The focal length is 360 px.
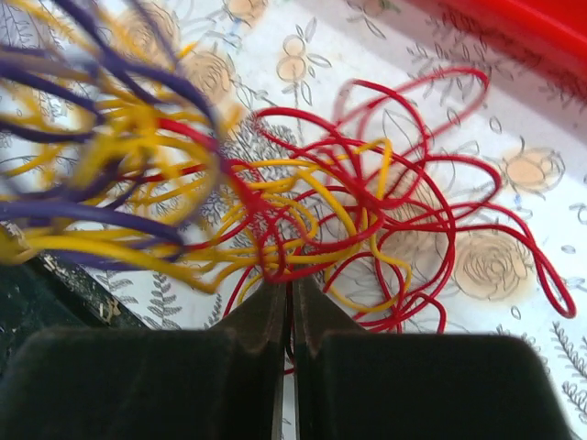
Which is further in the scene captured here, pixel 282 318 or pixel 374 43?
pixel 374 43

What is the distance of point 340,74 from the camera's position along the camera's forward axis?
0.501 feet

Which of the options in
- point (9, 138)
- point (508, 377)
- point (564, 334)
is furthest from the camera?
point (9, 138)

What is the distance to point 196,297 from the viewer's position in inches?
6.67

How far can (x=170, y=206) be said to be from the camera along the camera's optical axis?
17.2 cm

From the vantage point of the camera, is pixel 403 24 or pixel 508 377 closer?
pixel 508 377

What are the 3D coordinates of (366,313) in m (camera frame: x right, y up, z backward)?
(0.030, -0.037, -0.149)

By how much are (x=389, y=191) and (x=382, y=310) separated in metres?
0.049

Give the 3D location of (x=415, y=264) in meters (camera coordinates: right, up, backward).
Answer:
(0.049, -0.016, -0.145)

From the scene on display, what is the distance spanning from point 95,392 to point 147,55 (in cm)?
18.5

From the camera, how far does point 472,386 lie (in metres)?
0.031

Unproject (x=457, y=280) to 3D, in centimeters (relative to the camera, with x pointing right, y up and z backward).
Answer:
(6.4, -2.2, -14.1)

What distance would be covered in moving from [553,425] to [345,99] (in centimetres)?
14.1

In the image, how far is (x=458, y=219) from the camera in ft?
0.461

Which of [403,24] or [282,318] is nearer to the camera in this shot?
[282,318]

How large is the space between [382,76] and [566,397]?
5.55 inches

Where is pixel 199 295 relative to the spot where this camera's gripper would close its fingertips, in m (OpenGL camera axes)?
(-0.043, -0.015, -0.020)

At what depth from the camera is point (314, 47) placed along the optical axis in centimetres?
15.6

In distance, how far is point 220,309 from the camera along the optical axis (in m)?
0.166

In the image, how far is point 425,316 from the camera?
5.65 inches

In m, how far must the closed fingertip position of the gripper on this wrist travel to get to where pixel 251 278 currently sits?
0.022

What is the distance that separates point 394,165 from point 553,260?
6.8cm

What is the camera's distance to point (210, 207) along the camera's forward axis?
0.545 feet

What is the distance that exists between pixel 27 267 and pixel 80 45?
0.127 metres

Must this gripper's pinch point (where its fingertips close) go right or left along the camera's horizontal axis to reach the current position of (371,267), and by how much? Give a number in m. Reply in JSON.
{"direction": "right", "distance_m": 0.033}

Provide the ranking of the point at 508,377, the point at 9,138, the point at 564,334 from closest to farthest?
the point at 508,377
the point at 564,334
the point at 9,138

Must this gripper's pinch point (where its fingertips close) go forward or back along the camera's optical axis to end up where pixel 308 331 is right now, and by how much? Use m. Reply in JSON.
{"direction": "back", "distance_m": 0.072}
